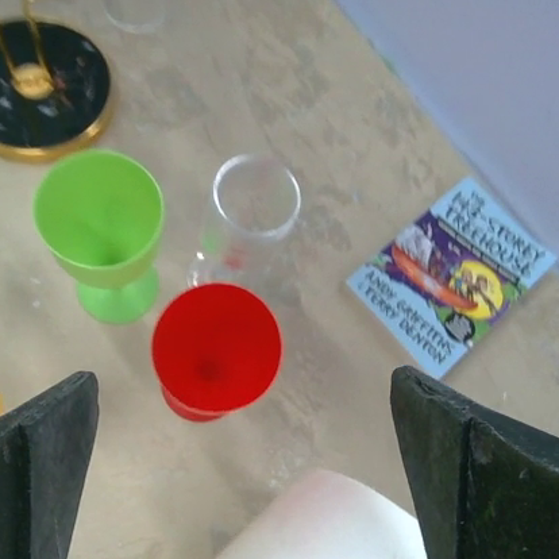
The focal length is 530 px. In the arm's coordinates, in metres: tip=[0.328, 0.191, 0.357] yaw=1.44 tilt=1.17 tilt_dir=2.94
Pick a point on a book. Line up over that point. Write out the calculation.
Book: pixel (453, 273)
Spot straight below the gripper: (176, 436)
Error right in the picture ≈ 0.272 m
Error up in the picture ≈ 0.163 m
Picture right, in the arm's axes = (cos(yaw), sin(yaw)) = (cos(1.44), sin(1.44)) = (0.130, 0.991)
Picture up, in the arm's axes = (-sin(yaw), cos(yaw)) = (-0.991, 0.130)
Move = error right × picture right + error up × picture up = 0.272 × (0.130, 0.991) + 0.163 × (-0.991, 0.130) = (-0.126, 0.291) m
New position = tip + move = (0.328, 0.191) + (-0.126, 0.291) = (0.202, 0.482) m
Distance to move = √((-0.126)² + 0.291²) = 0.317 m
Lined up to begin with (within 0.02 m)? 0.317 ≥ 0.02, so no
